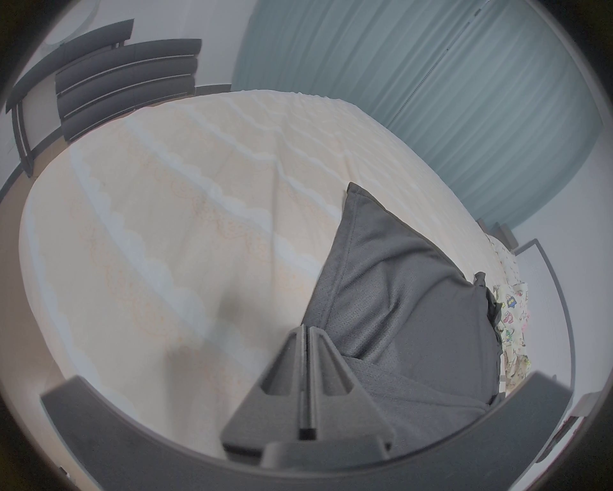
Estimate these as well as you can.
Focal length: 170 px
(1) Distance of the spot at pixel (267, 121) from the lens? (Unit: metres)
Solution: 0.231 metres from the camera.
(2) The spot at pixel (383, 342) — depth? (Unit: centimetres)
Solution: Approximately 10.5 centimetres.
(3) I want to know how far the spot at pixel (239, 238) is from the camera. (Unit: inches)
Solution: Approximately 4.5 inches.
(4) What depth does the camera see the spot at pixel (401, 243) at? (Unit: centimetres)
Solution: That's 17.9 centimetres.
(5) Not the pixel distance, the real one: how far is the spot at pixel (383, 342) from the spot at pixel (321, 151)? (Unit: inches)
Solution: Best guess: 10.8 inches.
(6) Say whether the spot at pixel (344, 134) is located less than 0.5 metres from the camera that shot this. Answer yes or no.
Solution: yes
